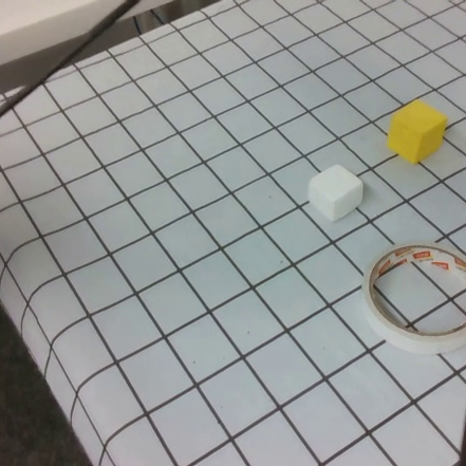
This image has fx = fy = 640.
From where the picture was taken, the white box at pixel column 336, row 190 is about 53 cm away.
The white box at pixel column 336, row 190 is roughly 4 cm across.
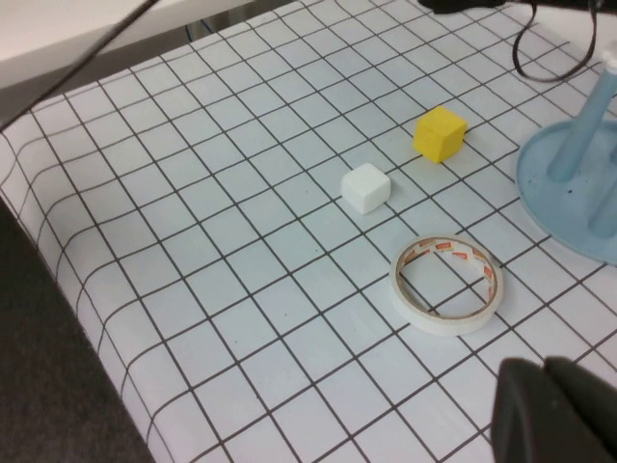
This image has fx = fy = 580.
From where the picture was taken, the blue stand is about 55 cm away.
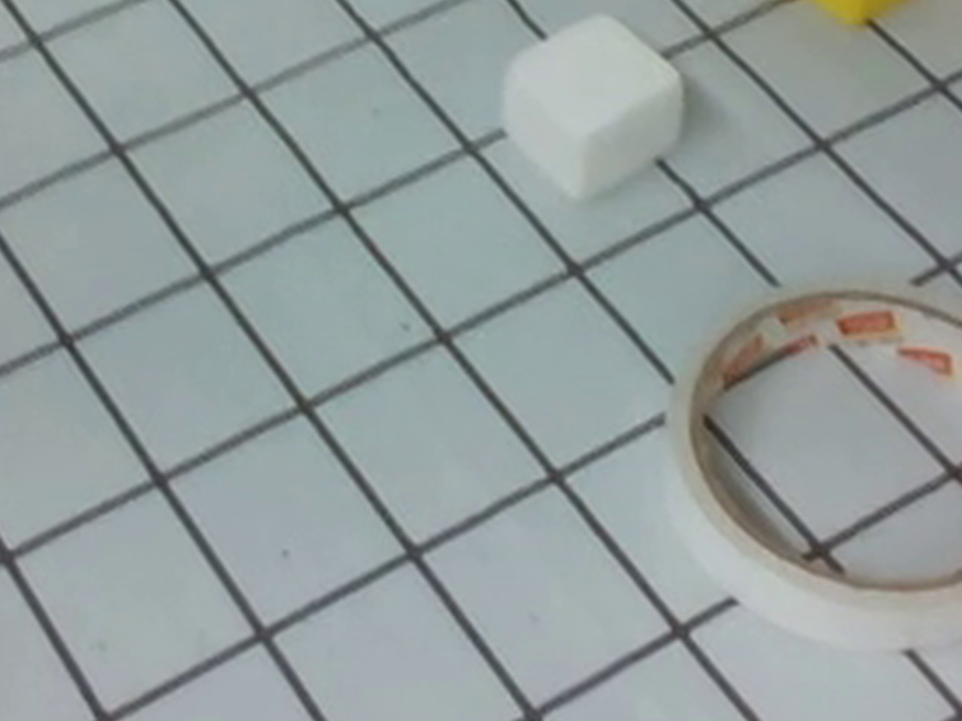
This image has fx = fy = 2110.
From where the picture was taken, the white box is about 53 cm away.
